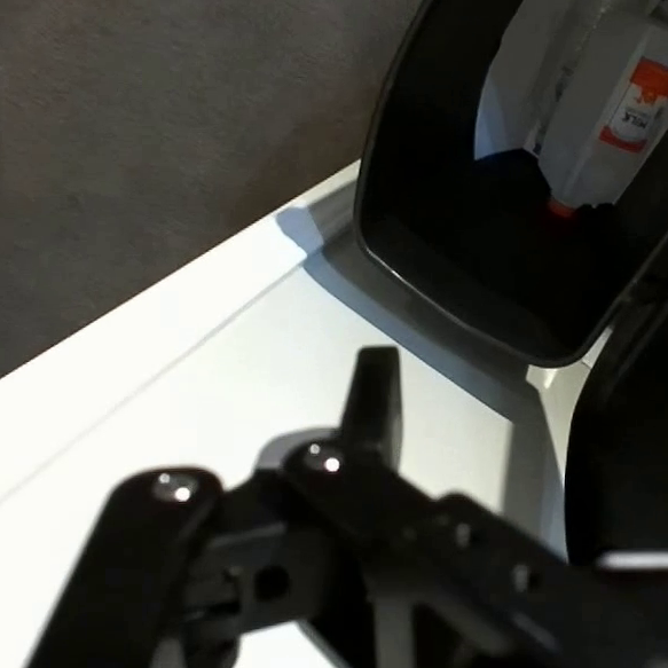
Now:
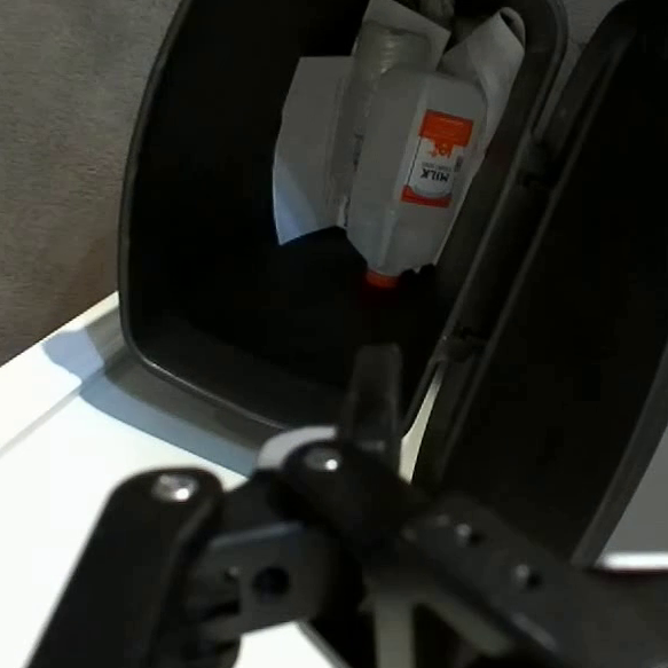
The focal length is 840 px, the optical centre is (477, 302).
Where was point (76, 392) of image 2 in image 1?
[300, 264]
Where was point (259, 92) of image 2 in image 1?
[493, 17]
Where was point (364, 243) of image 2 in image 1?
[554, 173]
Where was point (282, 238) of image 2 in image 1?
[477, 154]
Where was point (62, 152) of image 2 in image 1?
[284, 35]
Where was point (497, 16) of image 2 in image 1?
out of view
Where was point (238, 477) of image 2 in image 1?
[422, 365]
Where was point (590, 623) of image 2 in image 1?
on the gripper
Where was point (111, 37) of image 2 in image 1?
out of view
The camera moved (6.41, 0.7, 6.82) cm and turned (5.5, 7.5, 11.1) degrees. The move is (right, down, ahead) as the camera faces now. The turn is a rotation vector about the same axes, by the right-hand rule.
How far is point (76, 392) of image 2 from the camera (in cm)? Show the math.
In image 1: (300, 264)
Lens distortion: small
Without the rotation = (300, 264) rotated by (-5.5, -7.5, -11.1) degrees = (185, 392)
Shift in x = 185 - 76 = 109 px
Pixels from centre = 185 - 477 = -292 px
Depth = (focal length × move right - pixels from centre × move ahead) / shift = (840 × 6.41 - (-292) × 6.82) / 109 = (5384.4 - (-1991.44)) / 109 = 7375.84 / 109 = 67.7 cm
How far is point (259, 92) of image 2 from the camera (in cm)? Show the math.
In image 1: (493, 17)
Lens distortion: small
Without the rotation = (493, 17) rotated by (-5.5, -7.5, -11.1) degrees = (338, 114)
Shift in x = 338 - 259 = 79 px
Pixels from centre = 338 - 477 = -139 px
Depth = (focal length × move right - pixels from centre × move ahead) / shift = (840 × 6.41 - (-139) × 6.82) / 79 = (5384.4 - (-947.98)) / 79 = 6332.38 / 79 = 80.2 cm
